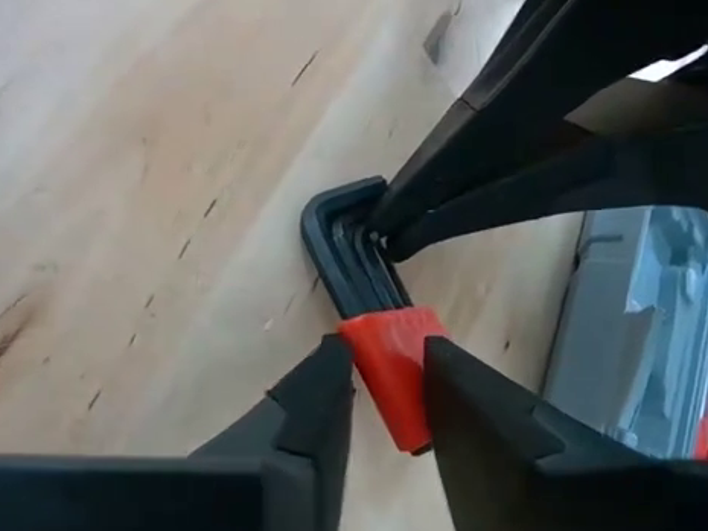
The spot at pixel (172, 335) is at a depth of 10 cm.
The camera sees the spot at pixel (487, 180) at a depth of 11 cm.
When the spot at pixel (407, 81) and the spot at pixel (477, 210) are compared by distance to the camera, the closer is the spot at pixel (477, 210).
Between the spot at pixel (58, 277) and the spot at pixel (407, 81), the distance is 10 cm.
The distance between the camera and the spot at pixel (523, 209) comes out to 11 cm.
